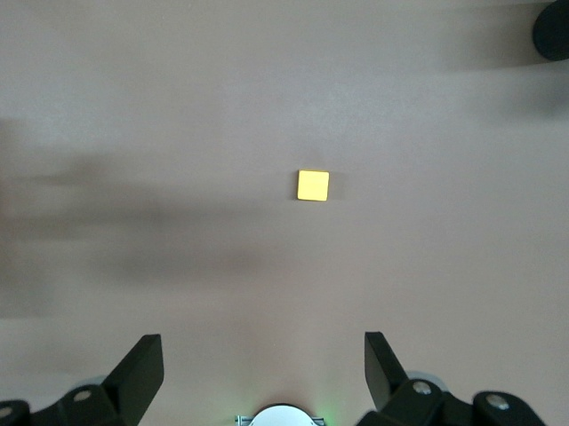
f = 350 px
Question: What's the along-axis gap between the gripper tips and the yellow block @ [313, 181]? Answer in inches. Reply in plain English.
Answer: Ignoring sideways offset, the yellow block @ [313, 181] is ahead of the fingertips along the tool axis by 17 inches.

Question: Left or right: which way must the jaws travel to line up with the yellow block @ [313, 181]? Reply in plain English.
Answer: To grasp the yellow block @ [313, 181], the jaws have to slide right.

